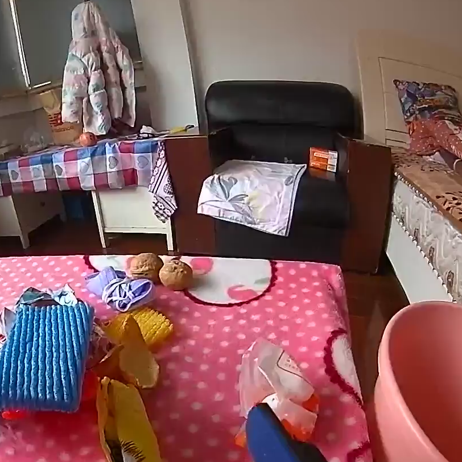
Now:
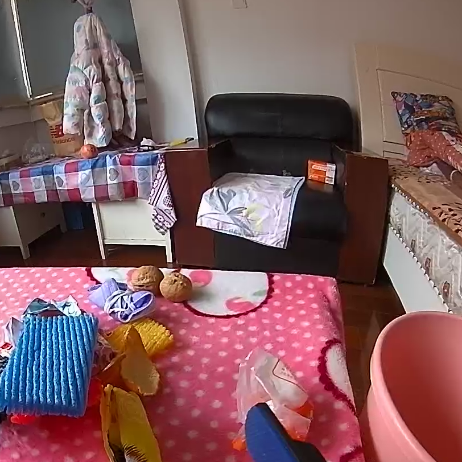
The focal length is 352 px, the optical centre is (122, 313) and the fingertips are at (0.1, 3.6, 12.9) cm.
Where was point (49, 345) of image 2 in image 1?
[42, 336]
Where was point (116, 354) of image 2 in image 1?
[114, 345]
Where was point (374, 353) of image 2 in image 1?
[382, 344]
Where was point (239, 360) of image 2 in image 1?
[242, 350]
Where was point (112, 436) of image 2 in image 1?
[109, 432]
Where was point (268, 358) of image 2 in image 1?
[272, 349]
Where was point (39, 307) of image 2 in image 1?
[33, 297]
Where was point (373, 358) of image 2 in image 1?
[381, 349]
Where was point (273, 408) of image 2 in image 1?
[276, 404]
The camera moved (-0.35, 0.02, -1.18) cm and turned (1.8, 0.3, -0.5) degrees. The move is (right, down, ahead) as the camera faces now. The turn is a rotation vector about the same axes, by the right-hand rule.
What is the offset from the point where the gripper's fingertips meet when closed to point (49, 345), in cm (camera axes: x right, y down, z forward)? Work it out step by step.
In image 1: (42, 336)
Lens distortion: small
Corrected for the turn = (42, 336) rotated by (-1.8, -0.3, 0.5) degrees = (40, 346)
Disparity in x = 40 - 49 = -9 px, too small to triangulate
Estimated depth ≈ 22.7 cm
Right of the camera = (x - centre x) × depth / focal length = (49 - 122) × 22.7 / 352 = -4.7 cm
Down from the camera = (y - centre y) × depth / focal length = (345 - 313) × 22.7 / 352 = 2.1 cm
Offset = (right, down, depth) - fingertips = (-4.7, 2.1, 22.7) - (0.1, 3.6, 12.9) = (-4.8, -1.5, 9.8) cm
If I closed now, would that point be between the fingertips? no
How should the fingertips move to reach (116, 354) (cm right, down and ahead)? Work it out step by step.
In image 1: (114, 345)
Lens distortion: small
Corrected for the turn = (114, 345) rotated by (-1.8, -0.3, 0.5) degrees = (112, 356)
Disparity in x = 112 - 116 = -4 px, too small to triangulate
Estimated depth ≈ 29.0 cm
Right of the camera = (x - centre x) × depth / focal length = (116 - 122) × 29.0 / 352 = -0.5 cm
Down from the camera = (y - centre y) × depth / focal length = (354 - 313) × 29.0 / 352 = 3.4 cm
Offset = (right, down, depth) - fingertips = (-0.5, 3.4, 29.0) - (0.1, 3.6, 12.9) = (-0.6, -0.2, 16.1) cm
If I closed now, would that point be between the fingertips? no
